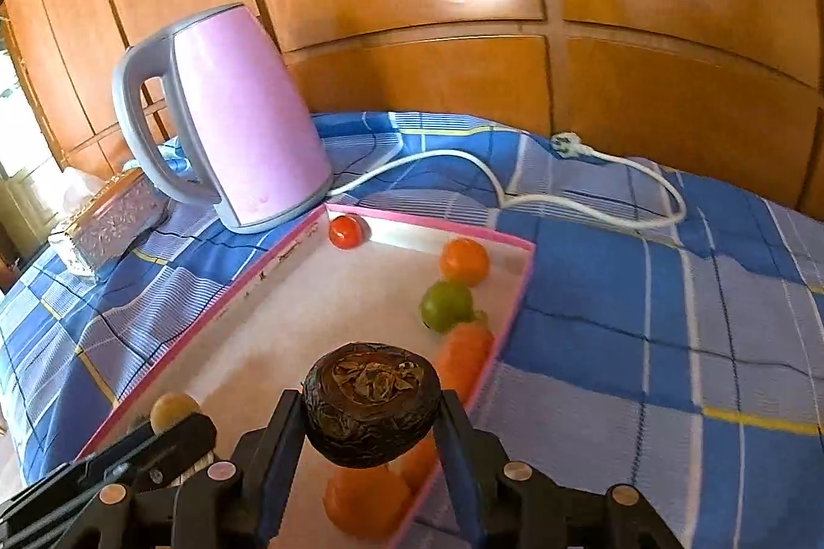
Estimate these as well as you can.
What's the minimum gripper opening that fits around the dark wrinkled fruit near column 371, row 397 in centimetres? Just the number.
3.9
